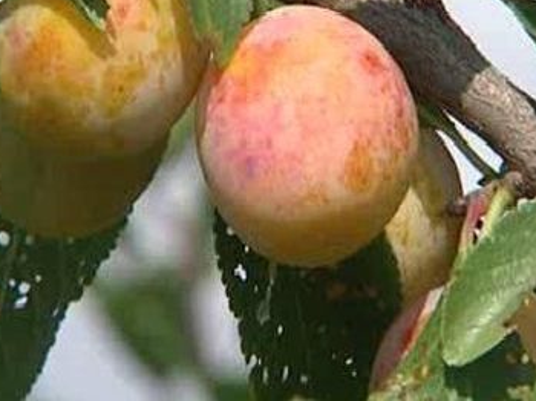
What distance is the fruit stem at (458, 141) from the camera at?
a: 521mm b: 1141mm
Answer: a
How far is the brown branch at (444, 69) from the fruit stem at (458, 141)?
Answer: 16mm.
Can you tell how far the brown branch at (444, 69) is from the camera?
a: 509mm b: 910mm
Answer: a
Along the viewing direction, how far away is the mirabelle plum at (307, 135)?
a: 924mm b: 487mm
Answer: b
Measure the straight-line distance from point (320, 143) to the mirabelle plum at (307, 135).
Answer: 2mm.
what depth is point (342, 114) at
a: 487mm b: 252mm c: 131mm d: 941mm
Answer: a
Depth of point (437, 95) from the viewer?
a: 512mm b: 251mm
Answer: a
